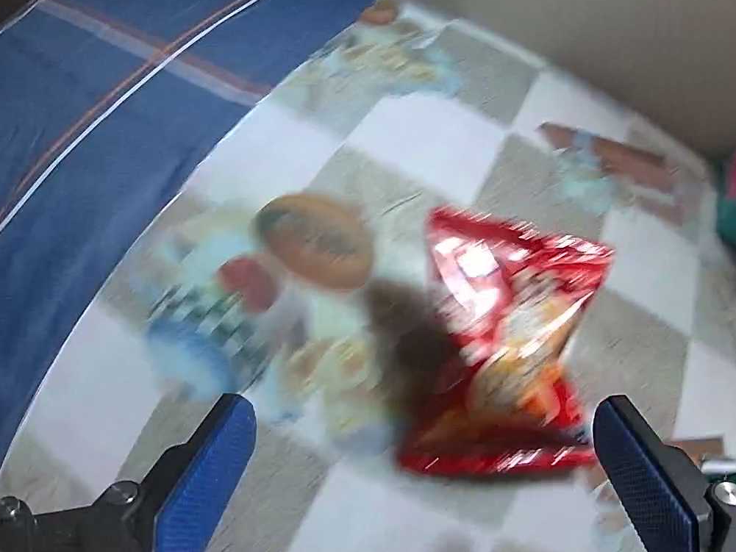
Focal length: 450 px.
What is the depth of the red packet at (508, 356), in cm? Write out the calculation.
True span ≈ 9.2 cm
Opposite edges: (494, 473), (524, 224)
Apparent span = √((524 − 494)² + (473 − 224)²) = 251 px
Depth = focal length × true span ÷ apparent span = 450 × 9.2 ÷ 251 = 16.5 cm
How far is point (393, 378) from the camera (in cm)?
16.6
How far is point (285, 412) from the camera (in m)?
0.15
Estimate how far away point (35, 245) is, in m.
0.15
